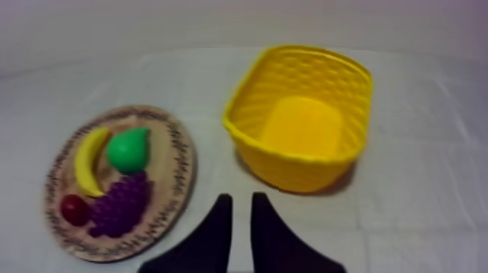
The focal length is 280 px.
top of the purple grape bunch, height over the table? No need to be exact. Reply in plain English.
It reaches 53mm.
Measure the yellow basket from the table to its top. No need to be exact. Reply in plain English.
Its top is 112mm up.
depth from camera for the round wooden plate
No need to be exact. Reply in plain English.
Estimated at 432mm.
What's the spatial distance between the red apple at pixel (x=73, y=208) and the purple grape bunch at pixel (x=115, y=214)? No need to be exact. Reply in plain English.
Just about 86mm.
